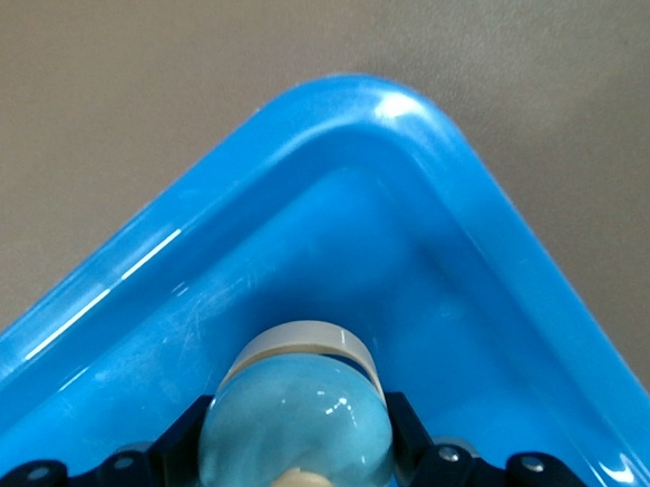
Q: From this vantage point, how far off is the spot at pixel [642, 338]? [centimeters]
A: 15.1
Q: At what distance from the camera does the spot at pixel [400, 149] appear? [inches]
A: 4.6
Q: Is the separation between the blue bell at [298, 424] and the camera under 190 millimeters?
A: yep
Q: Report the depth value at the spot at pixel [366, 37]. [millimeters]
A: 142
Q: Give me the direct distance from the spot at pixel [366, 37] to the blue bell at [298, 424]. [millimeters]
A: 120
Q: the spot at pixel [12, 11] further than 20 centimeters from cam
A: nope
